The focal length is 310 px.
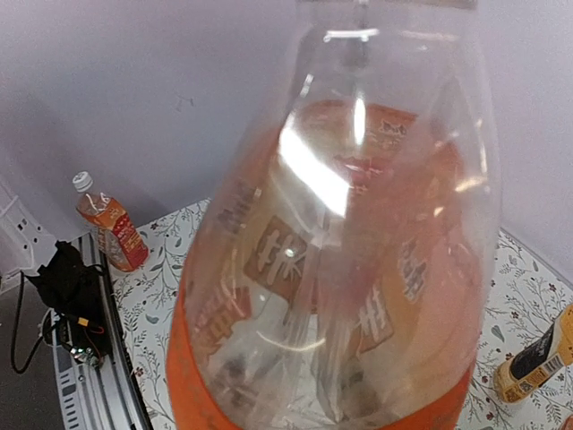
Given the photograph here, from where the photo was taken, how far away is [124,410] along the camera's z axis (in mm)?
317

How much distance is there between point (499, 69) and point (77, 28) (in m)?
0.754

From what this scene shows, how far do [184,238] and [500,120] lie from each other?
2.146 ft

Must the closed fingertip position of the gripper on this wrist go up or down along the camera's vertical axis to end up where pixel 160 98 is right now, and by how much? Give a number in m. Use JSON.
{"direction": "up", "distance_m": 0.275}

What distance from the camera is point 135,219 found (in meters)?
0.639

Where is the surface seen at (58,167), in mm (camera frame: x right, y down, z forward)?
(-454, -91, 482)

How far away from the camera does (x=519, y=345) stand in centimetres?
34.7

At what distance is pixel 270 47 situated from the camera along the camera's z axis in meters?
0.592

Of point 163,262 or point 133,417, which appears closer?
point 133,417

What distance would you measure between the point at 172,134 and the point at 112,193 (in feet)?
0.598

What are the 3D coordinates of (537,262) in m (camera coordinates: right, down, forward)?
(0.492, 0.098, 0.456)

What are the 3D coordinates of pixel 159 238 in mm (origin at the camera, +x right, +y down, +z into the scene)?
(-255, 51, 570)

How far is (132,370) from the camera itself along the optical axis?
1.200 ft

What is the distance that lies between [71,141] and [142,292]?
0.322 m

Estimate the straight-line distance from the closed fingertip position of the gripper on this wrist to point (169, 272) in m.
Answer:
0.465

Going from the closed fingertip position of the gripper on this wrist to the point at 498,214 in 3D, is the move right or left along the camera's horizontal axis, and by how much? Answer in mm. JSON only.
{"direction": "right", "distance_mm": 410}

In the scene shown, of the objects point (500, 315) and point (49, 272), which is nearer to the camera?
point (49, 272)

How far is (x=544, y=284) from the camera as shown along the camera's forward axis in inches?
16.46

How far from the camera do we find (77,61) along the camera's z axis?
0.404 meters

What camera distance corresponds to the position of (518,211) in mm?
498

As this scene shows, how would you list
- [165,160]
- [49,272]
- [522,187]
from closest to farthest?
[49,272]
[522,187]
[165,160]

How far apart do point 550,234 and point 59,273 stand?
0.849m

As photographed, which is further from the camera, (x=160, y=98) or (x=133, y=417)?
(x=160, y=98)

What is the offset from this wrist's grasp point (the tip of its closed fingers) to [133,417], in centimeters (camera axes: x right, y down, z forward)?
(-21.0, 22.3, 21.9)

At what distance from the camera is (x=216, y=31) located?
513 millimetres

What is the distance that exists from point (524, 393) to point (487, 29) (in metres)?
0.581

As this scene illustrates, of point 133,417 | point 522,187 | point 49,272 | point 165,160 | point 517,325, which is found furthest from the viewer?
point 165,160
